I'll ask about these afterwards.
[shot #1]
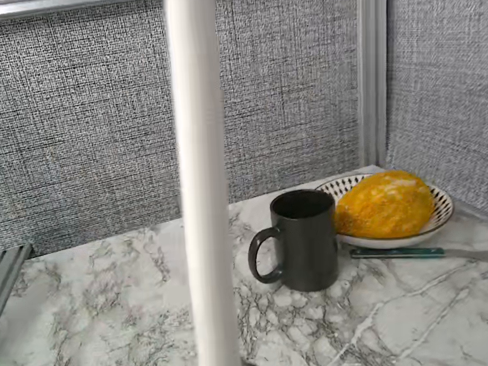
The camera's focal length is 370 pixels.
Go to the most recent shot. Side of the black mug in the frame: right.
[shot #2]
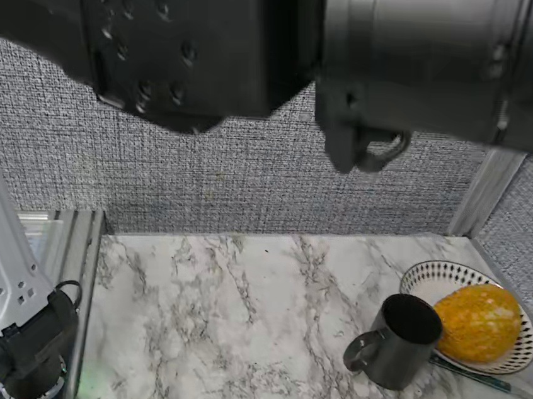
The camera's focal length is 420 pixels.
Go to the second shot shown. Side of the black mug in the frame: right.
